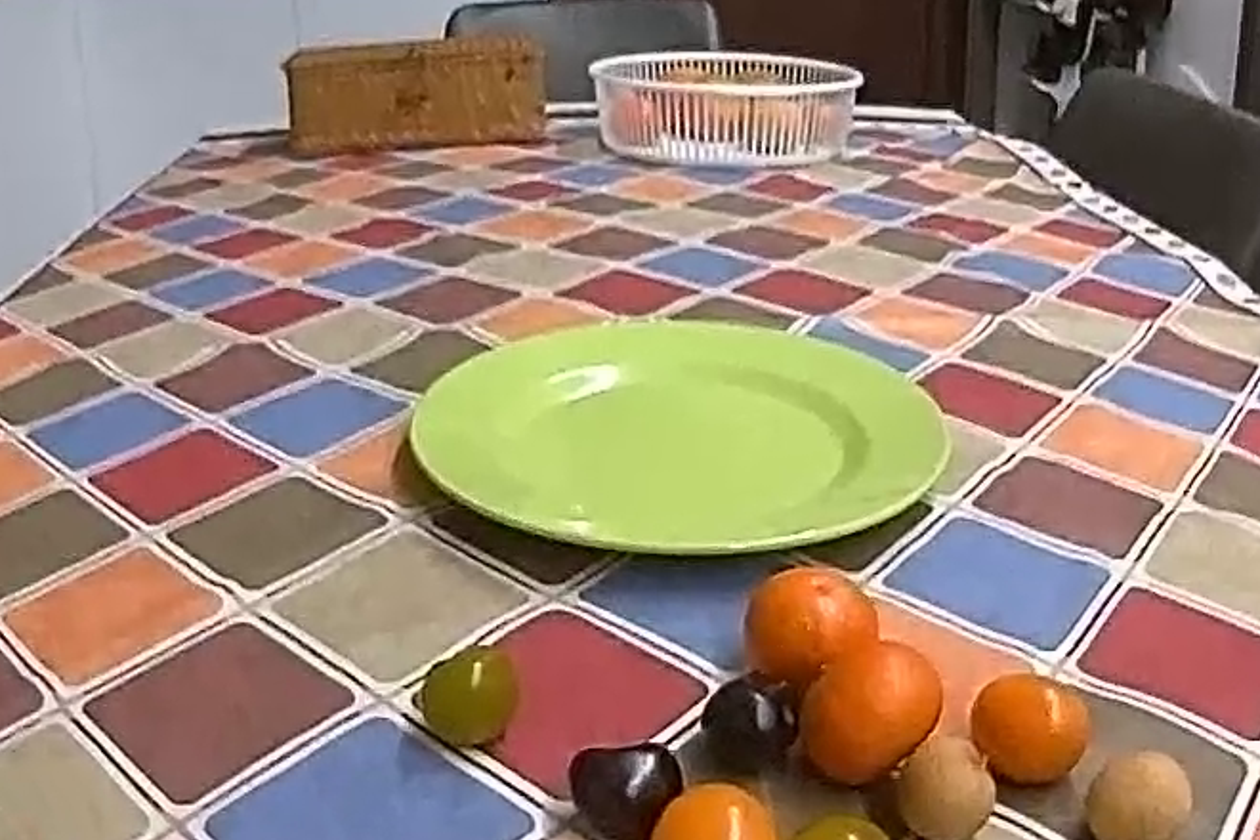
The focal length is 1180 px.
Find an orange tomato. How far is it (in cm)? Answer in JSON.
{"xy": [877, 701], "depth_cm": 29.6}
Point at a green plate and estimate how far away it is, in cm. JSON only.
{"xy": [653, 434], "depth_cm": 49.9}
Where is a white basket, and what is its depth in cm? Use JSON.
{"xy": [665, 105], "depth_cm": 97.4}
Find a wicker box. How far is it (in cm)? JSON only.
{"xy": [357, 98], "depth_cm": 107.0}
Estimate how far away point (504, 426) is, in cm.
49.8
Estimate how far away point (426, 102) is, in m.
1.079
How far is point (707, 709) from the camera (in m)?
0.318
